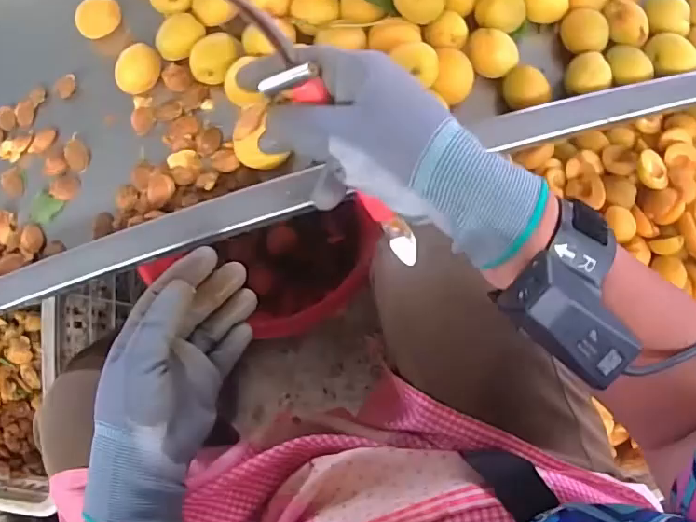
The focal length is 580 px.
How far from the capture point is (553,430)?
0.386 m

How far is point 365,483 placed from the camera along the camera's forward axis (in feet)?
1.306

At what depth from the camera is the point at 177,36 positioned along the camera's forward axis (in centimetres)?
45.0

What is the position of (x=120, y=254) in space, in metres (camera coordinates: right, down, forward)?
(-0.173, -0.006, 0.412)

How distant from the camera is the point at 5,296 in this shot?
40.4 cm

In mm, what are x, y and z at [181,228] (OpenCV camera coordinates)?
(-124, -24, 415)

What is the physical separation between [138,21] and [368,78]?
35.0 centimetres

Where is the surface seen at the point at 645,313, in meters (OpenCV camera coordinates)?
(0.150, 0.026, 0.261)

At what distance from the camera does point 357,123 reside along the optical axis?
26.2 centimetres

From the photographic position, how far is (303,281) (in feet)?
2.563

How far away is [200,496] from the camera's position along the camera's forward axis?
37.9cm

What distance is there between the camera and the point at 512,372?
15.27 inches

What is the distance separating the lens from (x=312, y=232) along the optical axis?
78.2 cm

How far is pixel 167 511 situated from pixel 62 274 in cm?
21.2
